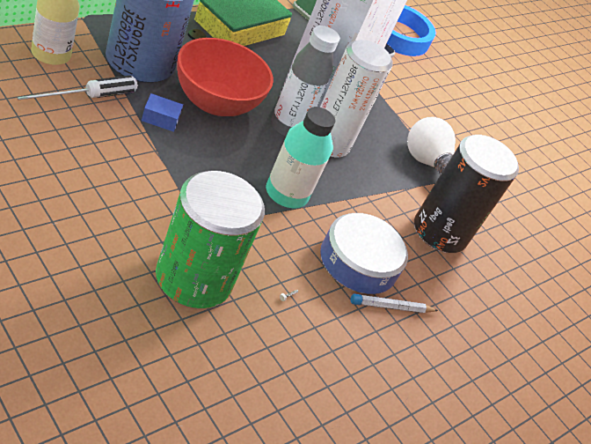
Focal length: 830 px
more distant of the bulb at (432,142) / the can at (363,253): the bulb
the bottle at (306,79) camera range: 0.912 metres
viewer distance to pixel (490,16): 1.350 metres
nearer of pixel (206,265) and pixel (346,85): pixel (206,265)
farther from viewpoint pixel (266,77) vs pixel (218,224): pixel (266,77)
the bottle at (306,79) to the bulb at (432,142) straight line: 0.173 metres
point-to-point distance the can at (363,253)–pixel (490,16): 0.684 metres
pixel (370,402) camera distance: 0.748 metres
